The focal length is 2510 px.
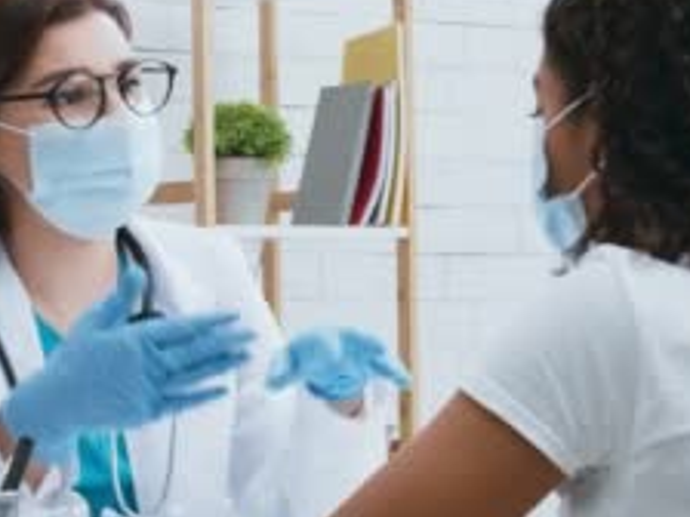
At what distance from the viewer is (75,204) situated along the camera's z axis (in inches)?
99.0

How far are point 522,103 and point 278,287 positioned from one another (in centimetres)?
65

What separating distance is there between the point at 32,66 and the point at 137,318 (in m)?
0.28

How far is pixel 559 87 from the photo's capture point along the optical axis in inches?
71.4

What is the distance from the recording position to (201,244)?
264 centimetres

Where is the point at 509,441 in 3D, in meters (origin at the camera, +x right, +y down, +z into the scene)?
(0.11, 0.12, 1.64)

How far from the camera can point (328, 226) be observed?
12.3 ft

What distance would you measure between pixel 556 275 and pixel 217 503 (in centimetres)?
84

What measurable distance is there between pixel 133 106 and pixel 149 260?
16 centimetres

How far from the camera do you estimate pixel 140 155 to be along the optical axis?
2.60m

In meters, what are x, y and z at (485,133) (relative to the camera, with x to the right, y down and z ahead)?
(0.24, -0.21, 4.31)

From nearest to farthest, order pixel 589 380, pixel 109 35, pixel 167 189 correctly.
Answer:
pixel 589 380 < pixel 109 35 < pixel 167 189

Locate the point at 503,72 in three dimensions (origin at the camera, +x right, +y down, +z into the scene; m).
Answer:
(0.27, -0.32, 4.34)

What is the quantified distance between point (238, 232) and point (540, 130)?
1650mm

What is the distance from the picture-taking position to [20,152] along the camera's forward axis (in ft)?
8.29

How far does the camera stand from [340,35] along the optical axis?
416cm

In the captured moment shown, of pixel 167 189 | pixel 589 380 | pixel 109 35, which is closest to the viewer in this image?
pixel 589 380

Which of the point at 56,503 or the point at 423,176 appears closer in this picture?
the point at 56,503

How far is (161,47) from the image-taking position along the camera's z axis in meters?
3.94

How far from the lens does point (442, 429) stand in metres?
1.66

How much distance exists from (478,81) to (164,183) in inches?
27.0

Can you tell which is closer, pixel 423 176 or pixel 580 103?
pixel 580 103

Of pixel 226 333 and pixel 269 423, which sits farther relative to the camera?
pixel 269 423
